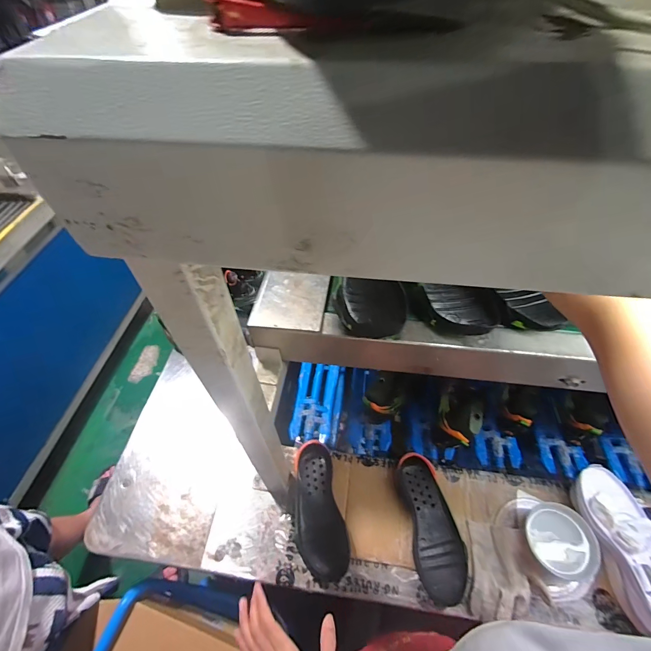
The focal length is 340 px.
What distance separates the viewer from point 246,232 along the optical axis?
152 millimetres

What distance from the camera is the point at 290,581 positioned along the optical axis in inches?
23.44

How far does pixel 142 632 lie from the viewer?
65.9cm

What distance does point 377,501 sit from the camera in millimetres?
660

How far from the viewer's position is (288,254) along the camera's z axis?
6.17 inches

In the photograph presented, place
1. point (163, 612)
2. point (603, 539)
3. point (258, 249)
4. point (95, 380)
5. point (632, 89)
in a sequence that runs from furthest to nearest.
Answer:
1. point (95, 380)
2. point (163, 612)
3. point (603, 539)
4. point (258, 249)
5. point (632, 89)

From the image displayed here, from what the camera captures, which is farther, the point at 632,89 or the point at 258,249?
the point at 258,249

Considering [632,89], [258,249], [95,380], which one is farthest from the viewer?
[95,380]

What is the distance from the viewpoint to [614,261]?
139 millimetres

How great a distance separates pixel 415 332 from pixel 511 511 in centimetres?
45.5

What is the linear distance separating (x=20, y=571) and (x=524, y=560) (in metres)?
0.845

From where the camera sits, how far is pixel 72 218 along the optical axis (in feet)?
0.513

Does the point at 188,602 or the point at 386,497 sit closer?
the point at 386,497

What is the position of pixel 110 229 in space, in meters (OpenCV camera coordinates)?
(-0.100, -0.045, 0.159)

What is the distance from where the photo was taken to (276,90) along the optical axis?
117 millimetres

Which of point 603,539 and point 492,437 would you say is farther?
point 492,437

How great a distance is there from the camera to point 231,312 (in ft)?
0.950

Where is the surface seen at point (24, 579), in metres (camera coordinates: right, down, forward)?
(-0.496, 0.420, 0.562)

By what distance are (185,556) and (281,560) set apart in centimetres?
17.4

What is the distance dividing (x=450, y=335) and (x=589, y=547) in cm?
47.0

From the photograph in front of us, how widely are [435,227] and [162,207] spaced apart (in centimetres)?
11.7

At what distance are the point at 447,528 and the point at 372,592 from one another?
169 mm

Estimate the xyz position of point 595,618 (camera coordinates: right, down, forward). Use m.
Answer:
(0.440, 0.476, 0.554)
